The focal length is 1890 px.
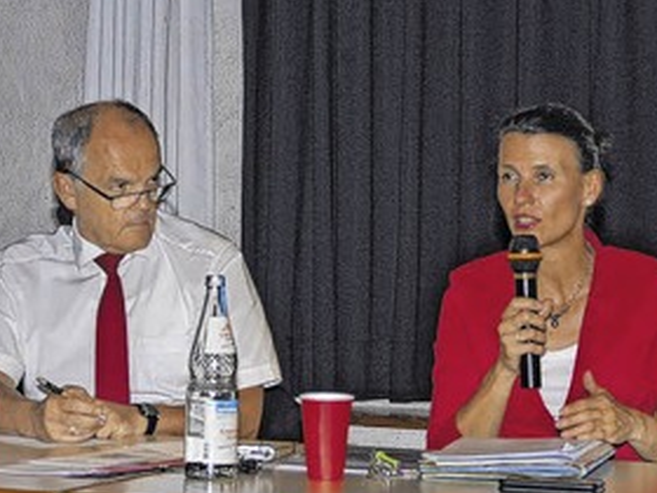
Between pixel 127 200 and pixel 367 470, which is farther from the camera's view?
pixel 127 200

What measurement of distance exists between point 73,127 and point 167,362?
486mm

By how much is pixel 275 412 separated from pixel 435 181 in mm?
1116

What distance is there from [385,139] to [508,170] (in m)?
1.22

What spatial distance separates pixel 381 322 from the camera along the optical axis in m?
4.60

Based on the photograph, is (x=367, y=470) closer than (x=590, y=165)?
Yes

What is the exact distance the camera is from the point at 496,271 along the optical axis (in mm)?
3470

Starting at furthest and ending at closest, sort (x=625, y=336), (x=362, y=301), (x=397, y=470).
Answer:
(x=362, y=301)
(x=625, y=336)
(x=397, y=470)

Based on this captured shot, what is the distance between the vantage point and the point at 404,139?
459cm

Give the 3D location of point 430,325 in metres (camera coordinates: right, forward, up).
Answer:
(0.25, 4.54, -0.19)

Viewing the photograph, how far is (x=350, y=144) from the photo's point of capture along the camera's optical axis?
4.65m

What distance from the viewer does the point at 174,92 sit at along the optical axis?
482 centimetres

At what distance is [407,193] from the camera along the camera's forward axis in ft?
15.0

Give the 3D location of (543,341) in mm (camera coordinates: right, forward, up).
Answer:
(345, 3030, -153)

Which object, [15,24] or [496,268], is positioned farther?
[15,24]

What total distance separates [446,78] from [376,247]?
0.44 m

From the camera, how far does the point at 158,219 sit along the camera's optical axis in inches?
150

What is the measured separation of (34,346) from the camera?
12.1ft

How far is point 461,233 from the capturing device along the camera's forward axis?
14.8 feet

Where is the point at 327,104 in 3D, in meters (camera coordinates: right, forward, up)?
(0.00, 4.69, 0.35)

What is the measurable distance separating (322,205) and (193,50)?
53cm

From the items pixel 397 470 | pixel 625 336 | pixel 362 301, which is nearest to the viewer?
pixel 397 470

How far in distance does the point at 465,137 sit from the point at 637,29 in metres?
0.48
